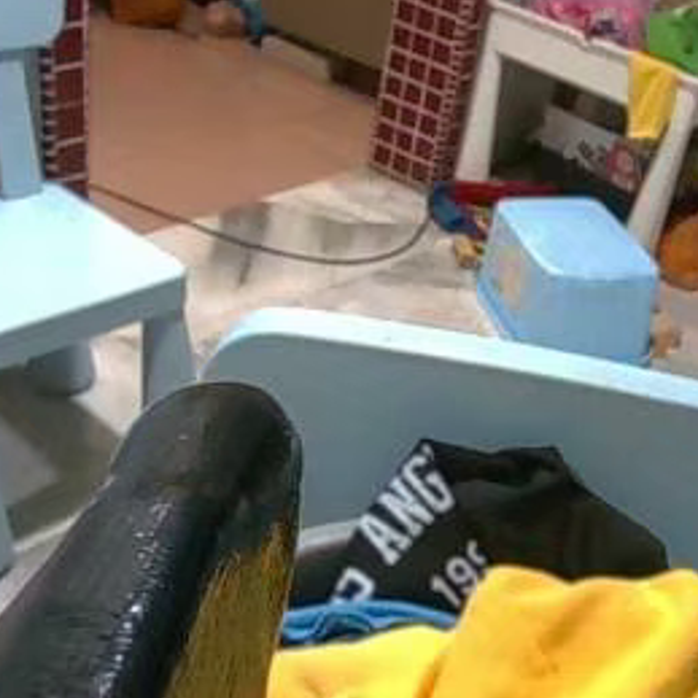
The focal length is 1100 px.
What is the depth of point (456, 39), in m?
1.988
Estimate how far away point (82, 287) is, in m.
1.124
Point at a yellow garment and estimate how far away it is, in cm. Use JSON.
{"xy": [653, 79], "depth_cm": 184.9}
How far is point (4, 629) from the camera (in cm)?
6.6
